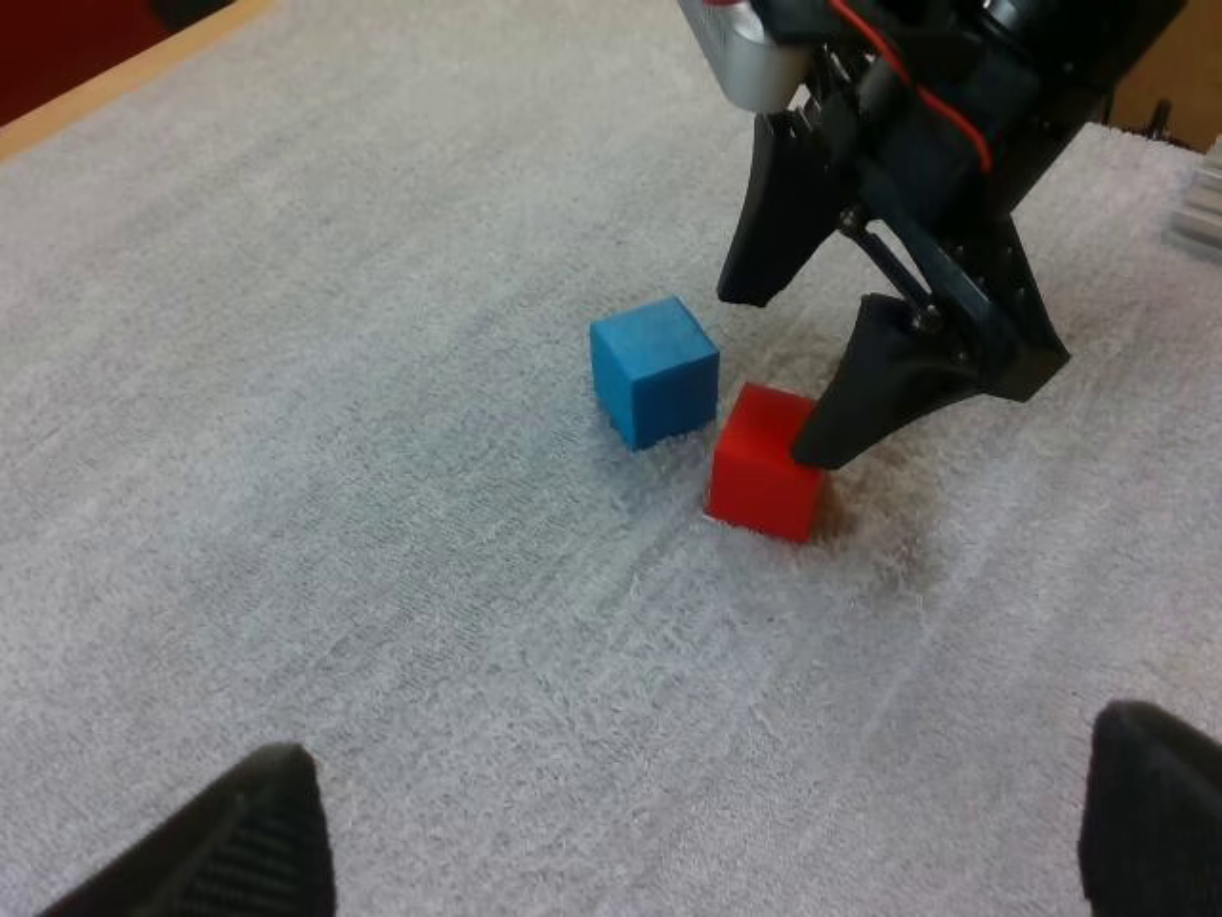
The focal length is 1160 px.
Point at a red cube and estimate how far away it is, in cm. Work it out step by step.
Position in the image: (768, 465)
Edges: (753, 529), (790, 395)
Apparent size = sqrt((790 - 753)^2 + (529 - 395)^2) = 139 px
True size: about 5.1 cm
Distance = focal length * true size / apparent size = 1160 * 5.1 / 139 = 42.6 cm
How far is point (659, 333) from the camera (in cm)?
45.2
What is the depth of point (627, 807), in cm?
36.1
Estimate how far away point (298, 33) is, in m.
0.709
